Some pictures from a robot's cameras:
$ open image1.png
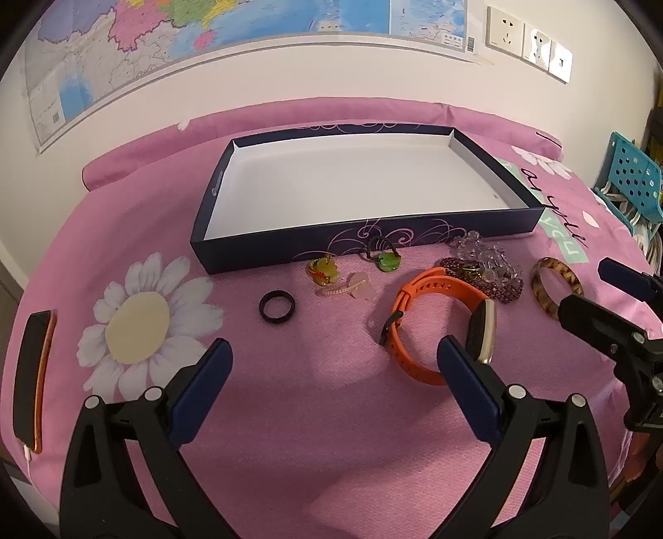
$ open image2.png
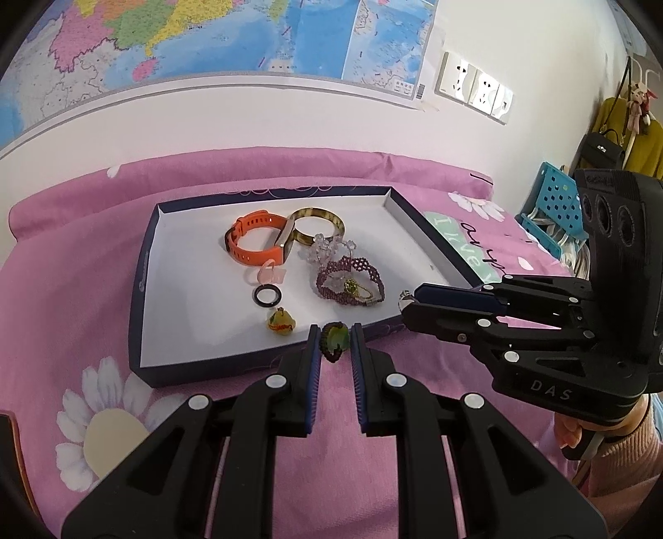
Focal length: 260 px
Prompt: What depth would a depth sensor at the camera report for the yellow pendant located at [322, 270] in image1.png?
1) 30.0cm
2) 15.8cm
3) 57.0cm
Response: 2)

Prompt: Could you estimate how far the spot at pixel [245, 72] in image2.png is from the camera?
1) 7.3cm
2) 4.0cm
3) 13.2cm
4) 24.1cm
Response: 4)

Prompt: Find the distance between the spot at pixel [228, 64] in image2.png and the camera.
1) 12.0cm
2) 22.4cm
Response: 2)

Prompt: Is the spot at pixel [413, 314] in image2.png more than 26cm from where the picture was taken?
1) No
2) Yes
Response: 1)

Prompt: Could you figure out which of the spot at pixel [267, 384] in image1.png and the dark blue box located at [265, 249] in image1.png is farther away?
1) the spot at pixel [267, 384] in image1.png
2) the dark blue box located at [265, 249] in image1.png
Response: 2)

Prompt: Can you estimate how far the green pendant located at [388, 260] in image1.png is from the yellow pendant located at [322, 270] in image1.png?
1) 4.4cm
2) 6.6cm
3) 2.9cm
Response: 1)

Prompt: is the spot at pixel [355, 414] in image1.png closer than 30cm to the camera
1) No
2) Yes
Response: 2)

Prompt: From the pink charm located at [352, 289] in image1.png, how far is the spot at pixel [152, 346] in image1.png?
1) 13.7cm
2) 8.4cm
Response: 1)

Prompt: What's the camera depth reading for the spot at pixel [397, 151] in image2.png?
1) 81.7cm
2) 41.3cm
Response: 2)

